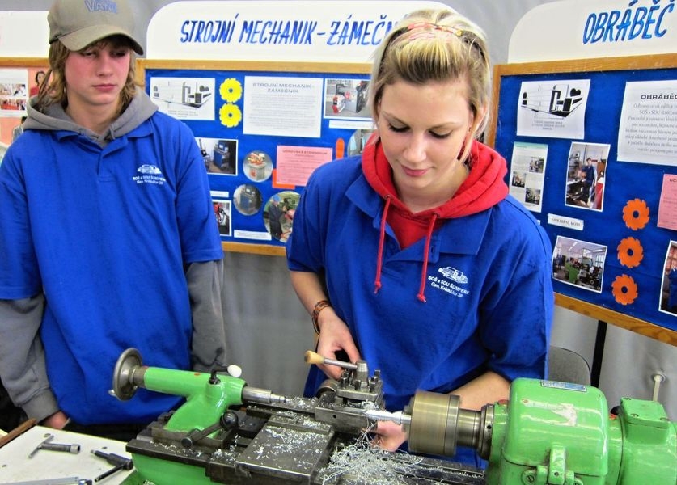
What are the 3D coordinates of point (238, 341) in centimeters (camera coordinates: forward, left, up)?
(273, 50, -50)

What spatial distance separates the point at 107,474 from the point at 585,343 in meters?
1.76

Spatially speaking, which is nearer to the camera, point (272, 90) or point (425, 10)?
point (425, 10)

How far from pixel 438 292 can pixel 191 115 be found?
1641mm

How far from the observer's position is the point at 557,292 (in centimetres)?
190

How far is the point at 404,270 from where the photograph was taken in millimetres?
1223

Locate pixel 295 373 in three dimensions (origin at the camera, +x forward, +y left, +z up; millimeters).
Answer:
(2707, 213, -653)

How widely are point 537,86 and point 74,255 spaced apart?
155 centimetres

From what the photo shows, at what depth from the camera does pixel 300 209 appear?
143cm

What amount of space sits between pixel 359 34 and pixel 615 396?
1742 mm

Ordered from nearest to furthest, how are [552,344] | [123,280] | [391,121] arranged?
[391,121] < [123,280] < [552,344]

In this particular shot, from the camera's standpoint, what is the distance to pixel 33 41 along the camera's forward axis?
2.58 metres

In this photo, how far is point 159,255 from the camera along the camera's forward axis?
1.58 metres

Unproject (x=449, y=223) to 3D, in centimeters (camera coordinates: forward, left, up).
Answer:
(120, -24, 4)

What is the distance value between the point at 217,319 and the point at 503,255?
0.94 m

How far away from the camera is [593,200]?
1728 mm

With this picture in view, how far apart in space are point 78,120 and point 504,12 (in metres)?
1.58

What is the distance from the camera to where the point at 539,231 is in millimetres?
1204

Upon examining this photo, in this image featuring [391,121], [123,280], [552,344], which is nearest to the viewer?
[391,121]

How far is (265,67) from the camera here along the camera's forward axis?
2.29 meters

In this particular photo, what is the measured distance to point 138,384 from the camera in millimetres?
1085

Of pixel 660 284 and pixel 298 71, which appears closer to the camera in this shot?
pixel 660 284

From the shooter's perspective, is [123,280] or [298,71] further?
[298,71]
